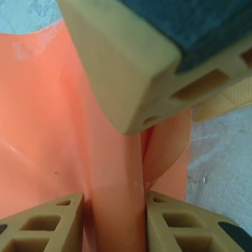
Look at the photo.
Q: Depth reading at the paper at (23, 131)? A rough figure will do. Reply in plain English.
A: The distance between the lens and the paper at (23, 131) is 114 millimetres.
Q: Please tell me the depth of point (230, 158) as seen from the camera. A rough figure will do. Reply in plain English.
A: In this image, the depth of point (230, 158) is roughly 131 millimetres.
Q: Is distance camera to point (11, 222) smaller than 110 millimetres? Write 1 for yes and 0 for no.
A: 1
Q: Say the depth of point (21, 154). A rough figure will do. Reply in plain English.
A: The camera depth at point (21, 154) is 111 millimetres.
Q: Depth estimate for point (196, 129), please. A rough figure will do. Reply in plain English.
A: The distance between the lens and point (196, 129) is 144 millimetres.
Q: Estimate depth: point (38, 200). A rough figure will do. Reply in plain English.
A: Point (38, 200) appears at a camera distance of 104 millimetres.
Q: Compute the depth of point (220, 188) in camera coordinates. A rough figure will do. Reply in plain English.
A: Seen from the camera, point (220, 188) lies at a depth of 131 millimetres.
